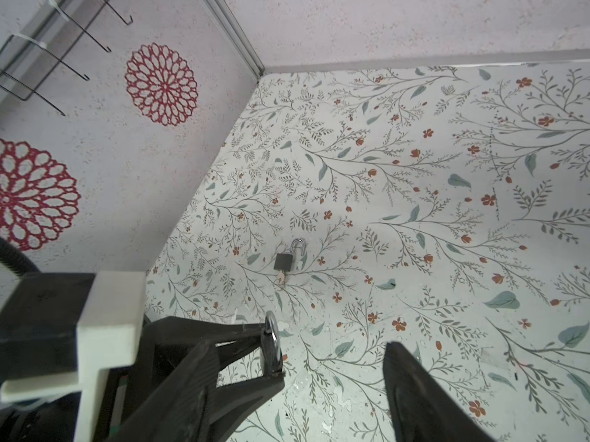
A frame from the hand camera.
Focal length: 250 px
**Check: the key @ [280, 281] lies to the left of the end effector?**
yes

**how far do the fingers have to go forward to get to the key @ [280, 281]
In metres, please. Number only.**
0.281

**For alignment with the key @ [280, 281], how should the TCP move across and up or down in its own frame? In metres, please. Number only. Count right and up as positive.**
[-0.032, -0.207]

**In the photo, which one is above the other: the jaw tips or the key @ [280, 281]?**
the key @ [280, 281]

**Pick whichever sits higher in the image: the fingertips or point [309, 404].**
the fingertips

